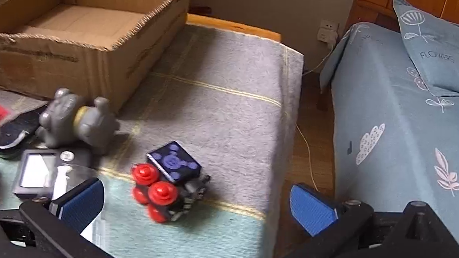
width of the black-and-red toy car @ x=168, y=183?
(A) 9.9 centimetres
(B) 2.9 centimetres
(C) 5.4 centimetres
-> (C) 5.4 centimetres
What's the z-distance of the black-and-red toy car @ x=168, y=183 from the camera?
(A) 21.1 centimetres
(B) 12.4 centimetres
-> (A) 21.1 centimetres
